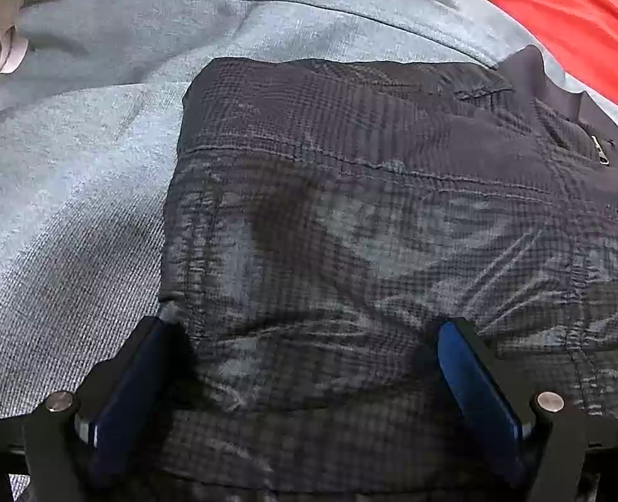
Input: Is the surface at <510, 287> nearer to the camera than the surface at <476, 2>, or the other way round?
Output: surface at <510, 287>
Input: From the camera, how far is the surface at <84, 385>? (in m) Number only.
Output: 0.073
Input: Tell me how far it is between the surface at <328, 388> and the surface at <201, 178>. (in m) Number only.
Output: 0.072
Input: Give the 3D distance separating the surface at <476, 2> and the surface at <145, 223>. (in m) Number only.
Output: 0.348
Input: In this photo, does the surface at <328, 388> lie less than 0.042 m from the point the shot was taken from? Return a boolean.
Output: False
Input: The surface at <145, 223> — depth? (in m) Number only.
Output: 0.145
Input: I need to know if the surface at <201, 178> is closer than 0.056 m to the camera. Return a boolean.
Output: False
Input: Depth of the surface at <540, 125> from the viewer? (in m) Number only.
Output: 0.214
